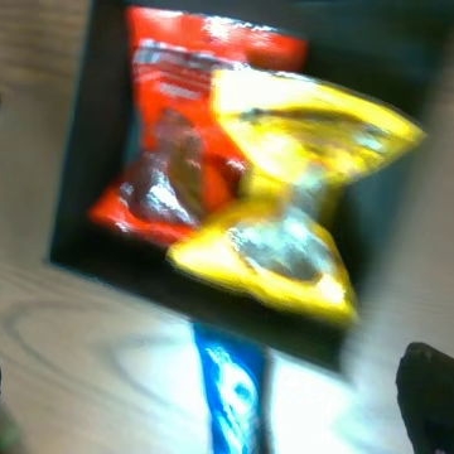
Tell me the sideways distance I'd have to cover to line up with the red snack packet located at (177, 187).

left 14 millimeters

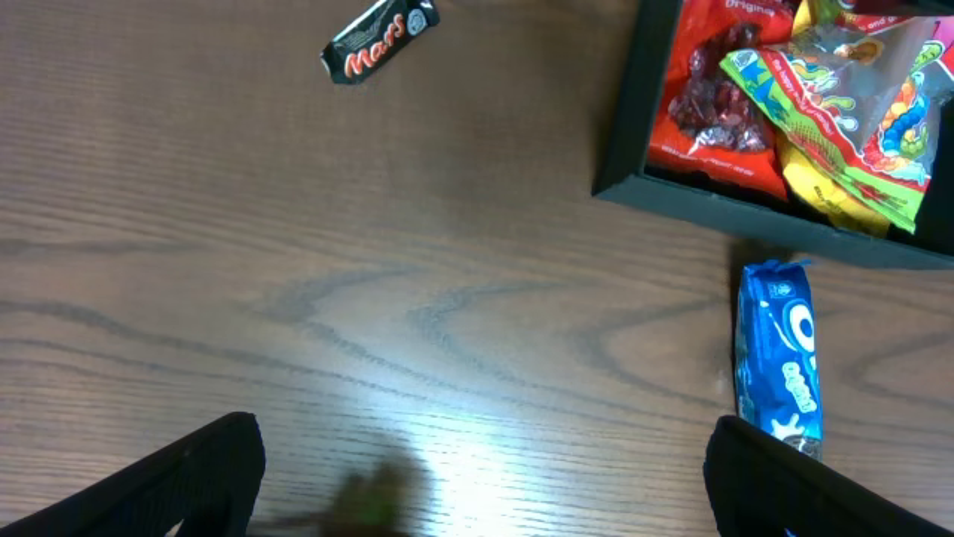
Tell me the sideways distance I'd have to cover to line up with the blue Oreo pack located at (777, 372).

right 187 millimeters

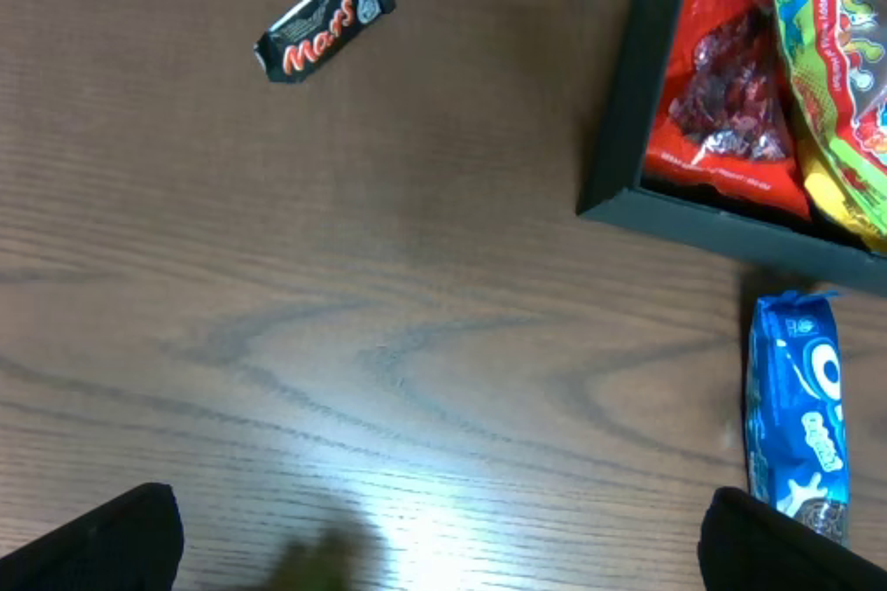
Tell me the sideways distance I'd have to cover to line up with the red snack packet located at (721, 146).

right 147 millimeters

